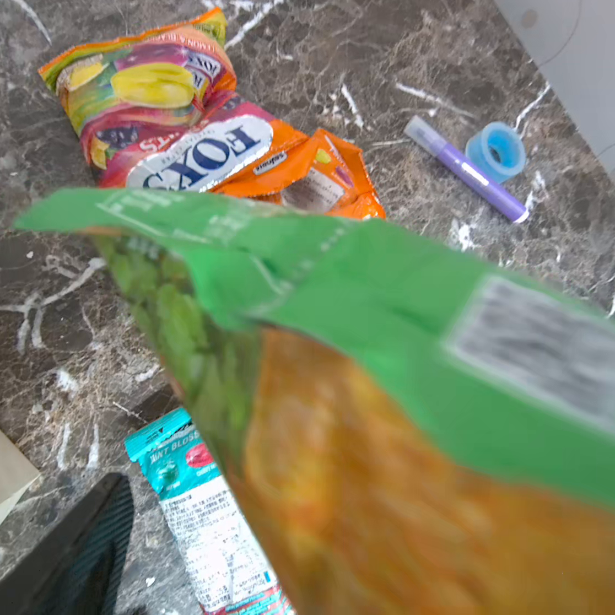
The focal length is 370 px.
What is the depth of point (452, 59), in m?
0.364
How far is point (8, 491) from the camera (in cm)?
17.7
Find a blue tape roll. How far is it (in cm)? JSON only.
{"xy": [495, 150], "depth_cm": 33.6}
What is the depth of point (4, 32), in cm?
25.5
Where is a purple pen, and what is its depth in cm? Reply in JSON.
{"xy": [425, 136], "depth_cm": 32.2}
